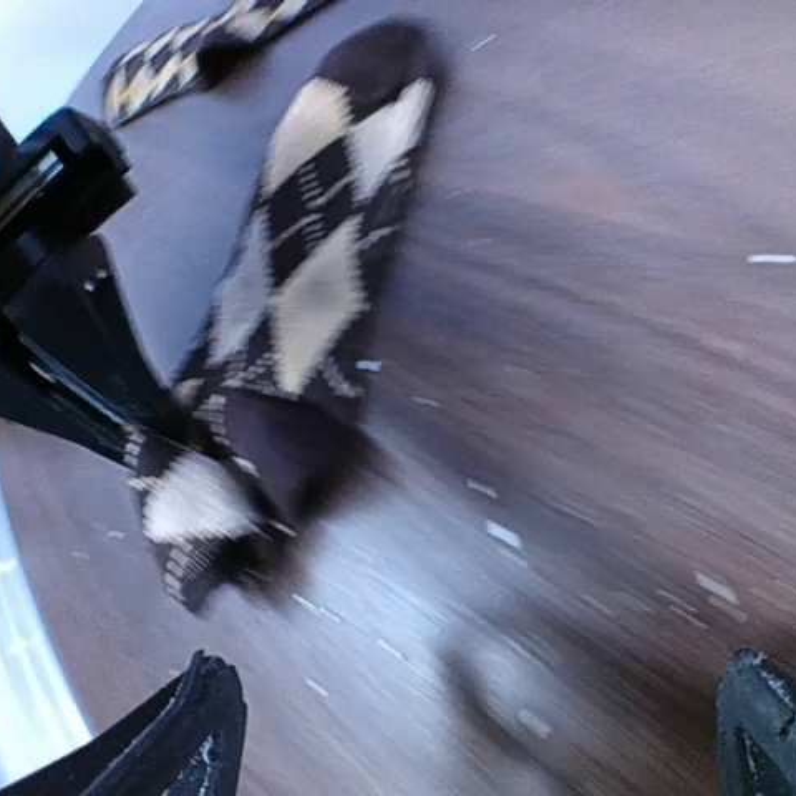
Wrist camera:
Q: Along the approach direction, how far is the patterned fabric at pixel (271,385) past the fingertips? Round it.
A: 3 in
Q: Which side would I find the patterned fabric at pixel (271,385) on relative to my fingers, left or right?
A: left
